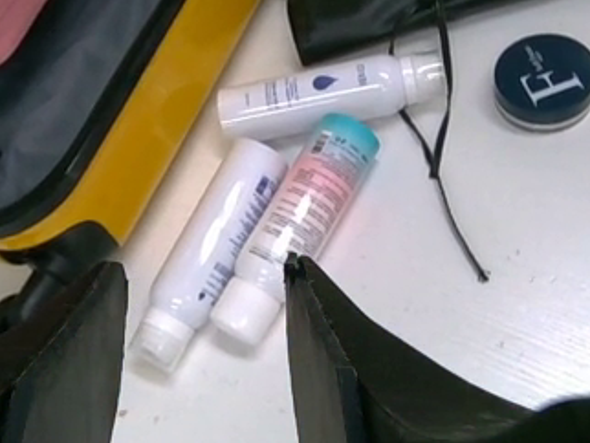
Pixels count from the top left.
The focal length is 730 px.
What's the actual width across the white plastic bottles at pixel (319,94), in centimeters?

Approximately 3.5 cm.

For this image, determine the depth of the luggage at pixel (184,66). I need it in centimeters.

Approximately 50.6 cm.

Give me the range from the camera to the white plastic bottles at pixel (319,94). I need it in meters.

Approximately 0.498 m.

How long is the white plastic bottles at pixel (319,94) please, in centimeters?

Approximately 15.7 cm.

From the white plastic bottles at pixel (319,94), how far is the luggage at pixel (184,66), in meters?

Approximately 0.096 m.

